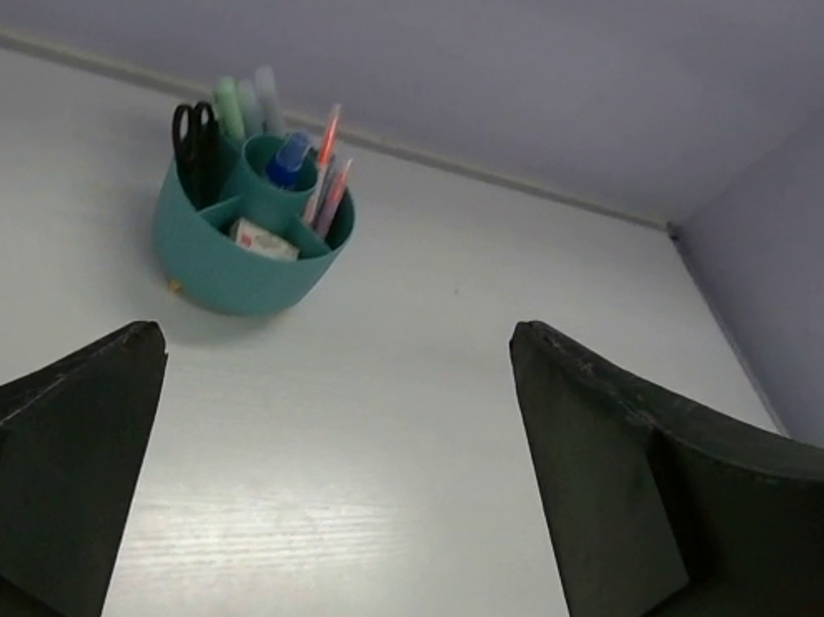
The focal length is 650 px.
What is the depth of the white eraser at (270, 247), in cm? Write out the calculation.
True size ≈ 5.1 cm
Endpoints: (234, 228), (294, 260)
Size in pixels = √((294 − 234)² + (260 − 228)²) = 68 px
Distance from the camera = focal length × true size ÷ size in pixels = 650 × 5.1 ÷ 68 = 48.7 cm
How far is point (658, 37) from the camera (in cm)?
75.4
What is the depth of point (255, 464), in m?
0.456
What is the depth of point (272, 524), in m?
0.435
